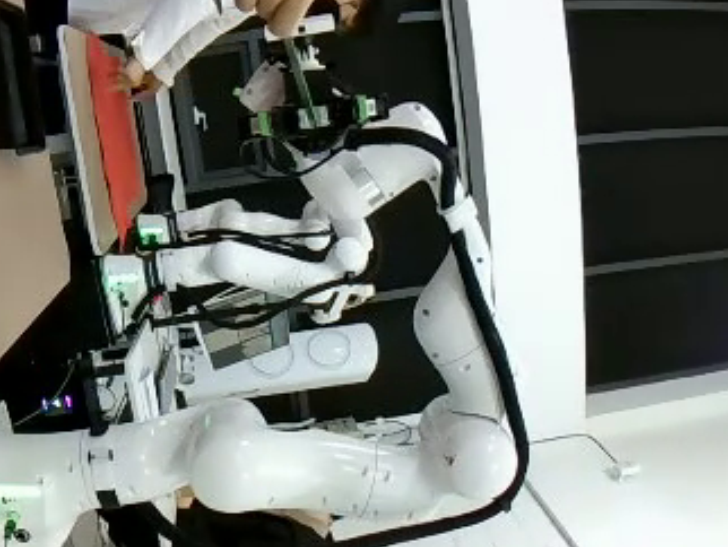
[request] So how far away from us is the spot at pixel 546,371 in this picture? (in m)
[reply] 5.456 metres from the camera.
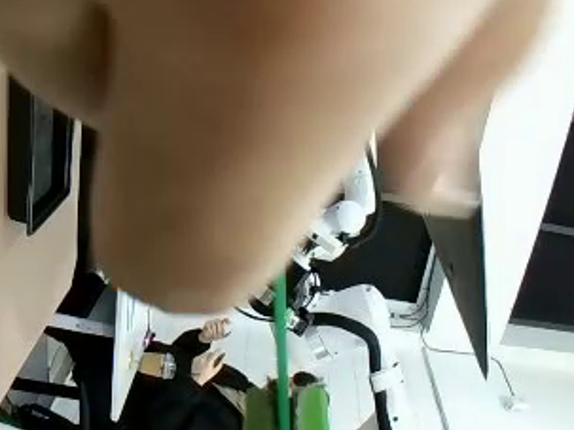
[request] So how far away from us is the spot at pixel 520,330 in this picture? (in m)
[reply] 5.534 metres from the camera.
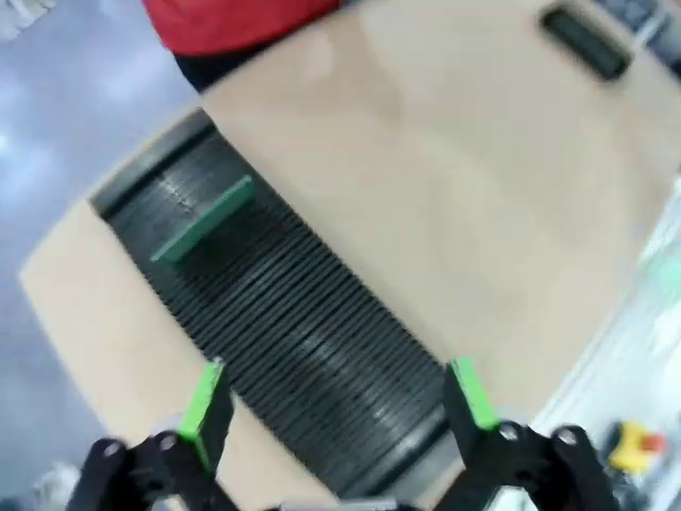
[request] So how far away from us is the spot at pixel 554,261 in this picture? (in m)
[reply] 0.438 metres from the camera.
